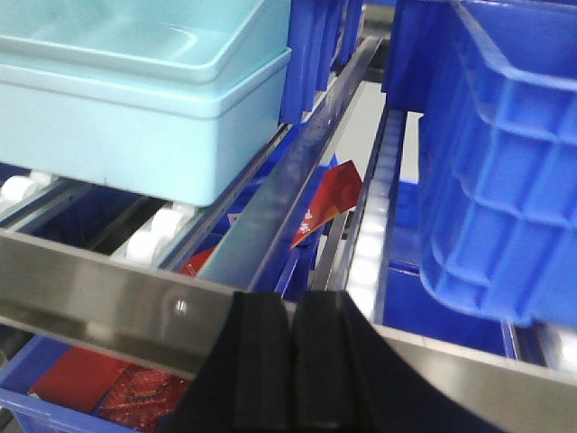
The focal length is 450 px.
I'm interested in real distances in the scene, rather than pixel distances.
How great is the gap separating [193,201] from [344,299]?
30.0cm

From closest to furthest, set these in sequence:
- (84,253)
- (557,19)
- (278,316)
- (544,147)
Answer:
(278,316)
(544,147)
(84,253)
(557,19)

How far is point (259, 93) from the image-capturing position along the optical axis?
0.44 metres

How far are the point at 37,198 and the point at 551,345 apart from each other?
431mm

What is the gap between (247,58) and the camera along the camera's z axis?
38.7 centimetres

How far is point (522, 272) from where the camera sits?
0.953ft

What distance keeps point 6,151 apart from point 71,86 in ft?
0.39

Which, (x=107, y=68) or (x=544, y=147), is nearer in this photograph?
(x=544, y=147)

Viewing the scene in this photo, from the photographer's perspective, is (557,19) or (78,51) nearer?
(78,51)

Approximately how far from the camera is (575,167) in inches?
9.87

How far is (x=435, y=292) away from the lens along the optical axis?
0.31 m

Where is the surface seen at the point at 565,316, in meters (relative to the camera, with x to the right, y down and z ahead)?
(0.185, 0.076, 0.300)

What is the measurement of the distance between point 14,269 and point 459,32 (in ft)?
1.38

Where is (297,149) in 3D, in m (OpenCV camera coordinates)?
(0.010, -0.057, 0.474)

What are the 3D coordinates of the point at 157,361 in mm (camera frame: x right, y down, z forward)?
(-98, 119, 334)

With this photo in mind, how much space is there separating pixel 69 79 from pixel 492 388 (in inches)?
14.30

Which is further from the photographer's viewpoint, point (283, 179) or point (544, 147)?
point (283, 179)

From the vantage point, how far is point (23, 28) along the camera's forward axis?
50.2cm

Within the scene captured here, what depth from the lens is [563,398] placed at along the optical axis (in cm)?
25.5

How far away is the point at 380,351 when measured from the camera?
8.8 cm

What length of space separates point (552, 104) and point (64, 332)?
36.6cm

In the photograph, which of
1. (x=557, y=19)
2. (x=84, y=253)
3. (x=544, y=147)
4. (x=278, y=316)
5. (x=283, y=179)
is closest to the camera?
(x=278, y=316)

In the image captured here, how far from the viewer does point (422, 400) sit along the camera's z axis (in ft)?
0.24
